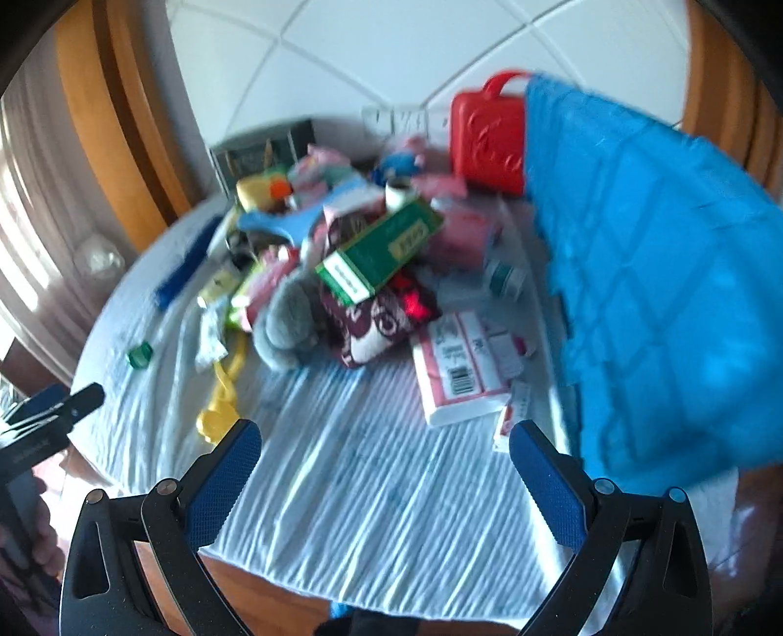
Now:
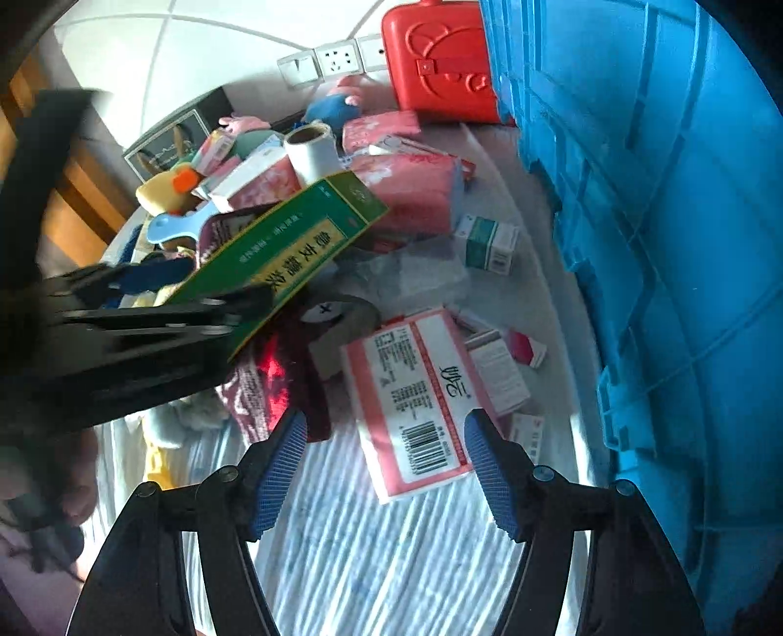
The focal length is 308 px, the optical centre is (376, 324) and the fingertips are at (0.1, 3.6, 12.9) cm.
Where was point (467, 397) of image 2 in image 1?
[486, 356]
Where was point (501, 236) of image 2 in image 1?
[514, 276]
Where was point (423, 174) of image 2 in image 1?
[468, 228]
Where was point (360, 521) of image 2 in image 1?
[402, 443]
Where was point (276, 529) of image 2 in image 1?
[333, 448]
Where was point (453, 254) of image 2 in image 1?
[482, 282]
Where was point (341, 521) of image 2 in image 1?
[388, 443]
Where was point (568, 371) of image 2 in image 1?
[549, 362]
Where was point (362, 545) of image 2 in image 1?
[402, 461]
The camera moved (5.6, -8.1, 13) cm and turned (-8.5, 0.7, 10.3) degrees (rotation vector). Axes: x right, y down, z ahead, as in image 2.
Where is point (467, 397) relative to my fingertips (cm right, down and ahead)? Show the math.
Match in image 1: (486, 356)
Lens distortion: small
Corrected for the turn = (486, 356) rotated by (8.5, -0.7, -10.3) degrees = (482, 291)
Shift in y = 291 - 397 = -106 px
Pixels from centre = 291 - 324 = -33 px
Depth = (focal length · move down - pixels from centre · move ahead) / shift = (308 · (-8.1) - (-33) · 13) / (-106) = (-2494.8 - (-429)) / (-106) = -2065.8 / (-106) = 19.5 cm
Right of the camera ≈ 6.0 cm
Down from the camera ≈ 4.9 cm
From the fingertips = (right, down, depth) - fingertips = (6.0, 4.9, 19.5) - (0.1, 3.6, 12.9) = (5.9, 1.3, 6.6) cm
Is that point where the fingertips would close? no
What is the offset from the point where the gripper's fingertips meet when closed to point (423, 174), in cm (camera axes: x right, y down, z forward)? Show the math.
Match in image 1: (468, 228)
Lens distortion: too large to triangulate
Depth by eye ≈ 26.1 cm
Right of the camera ≈ 4.4 cm
Down from the camera ≈ -14.1 cm
From the fingertips = (right, down, depth) - fingertips = (4.4, -14.1, 26.1) - (0.1, 3.6, 12.9) = (4.3, -17.7, 13.2) cm
Is that point where the fingertips would close? no
